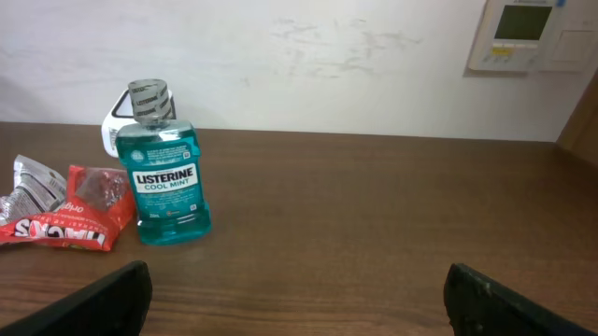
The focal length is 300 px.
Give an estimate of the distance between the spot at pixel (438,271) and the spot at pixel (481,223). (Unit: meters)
0.123 m

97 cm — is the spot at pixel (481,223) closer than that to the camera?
yes

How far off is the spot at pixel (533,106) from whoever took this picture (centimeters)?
60.8 cm

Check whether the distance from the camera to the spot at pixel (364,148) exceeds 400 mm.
yes

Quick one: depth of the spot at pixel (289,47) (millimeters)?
552 mm

